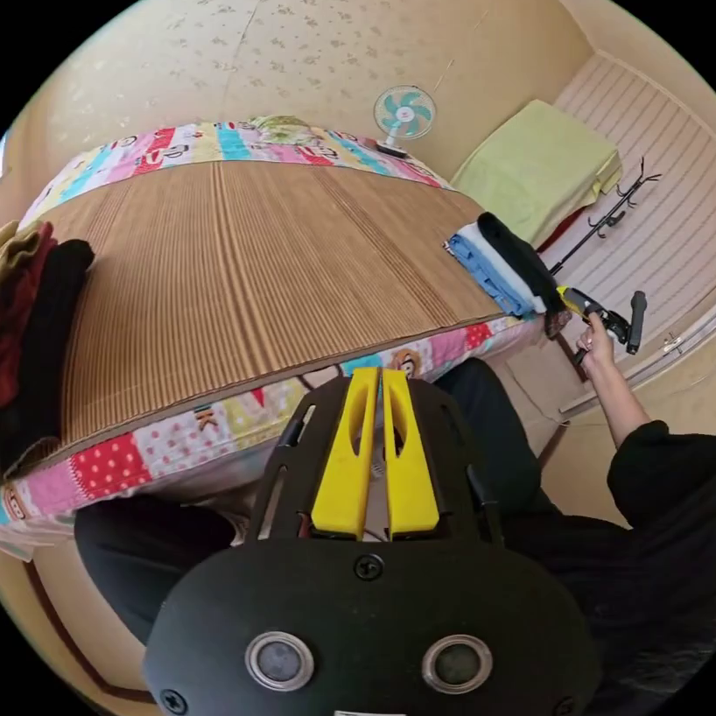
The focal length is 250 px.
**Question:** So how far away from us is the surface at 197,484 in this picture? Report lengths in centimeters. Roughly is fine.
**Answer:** ~26cm.

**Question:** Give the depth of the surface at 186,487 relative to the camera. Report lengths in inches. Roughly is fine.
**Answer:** ~10in.

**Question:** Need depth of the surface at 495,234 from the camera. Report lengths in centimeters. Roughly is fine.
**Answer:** ~53cm.

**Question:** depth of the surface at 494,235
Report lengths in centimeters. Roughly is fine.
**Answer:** ~53cm.

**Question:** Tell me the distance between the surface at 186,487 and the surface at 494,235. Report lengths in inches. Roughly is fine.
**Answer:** ~32in.

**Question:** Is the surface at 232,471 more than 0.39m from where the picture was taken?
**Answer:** No.

